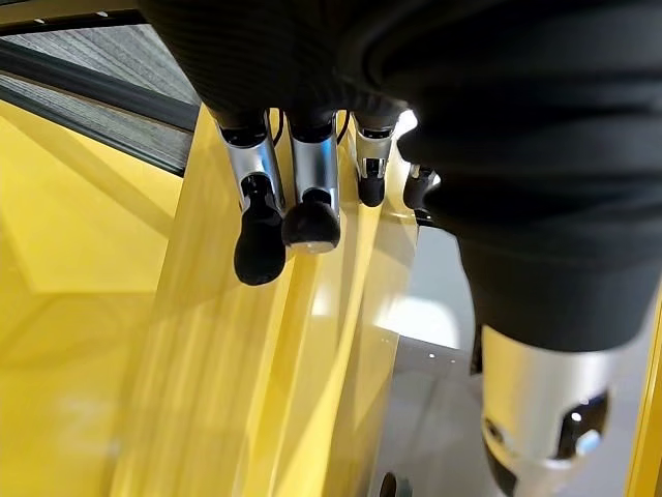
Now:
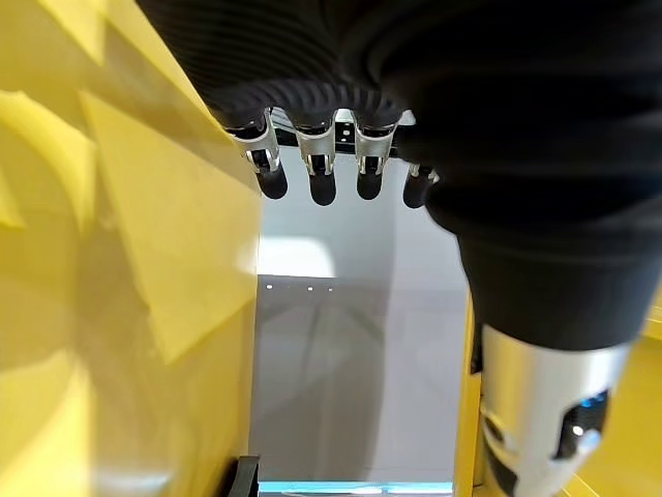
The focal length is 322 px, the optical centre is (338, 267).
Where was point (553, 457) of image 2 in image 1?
on the gripper
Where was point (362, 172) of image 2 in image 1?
on the gripper
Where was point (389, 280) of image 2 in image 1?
hidden
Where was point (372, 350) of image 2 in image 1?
hidden
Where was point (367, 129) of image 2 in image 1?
on the gripper
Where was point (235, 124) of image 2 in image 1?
on the gripper
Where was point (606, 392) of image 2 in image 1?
on the gripper
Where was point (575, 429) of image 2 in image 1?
on the gripper
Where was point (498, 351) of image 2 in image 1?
on the gripper
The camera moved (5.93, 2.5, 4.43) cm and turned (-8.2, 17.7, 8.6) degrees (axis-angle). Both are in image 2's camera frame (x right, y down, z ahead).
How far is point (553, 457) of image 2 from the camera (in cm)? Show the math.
In image 1: it moves with the camera, so can't triangulate
Depth ≈ 6.2 cm
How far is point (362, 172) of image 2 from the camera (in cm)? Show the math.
In image 1: it moves with the camera, so can't triangulate
Depth ≈ 17.9 cm
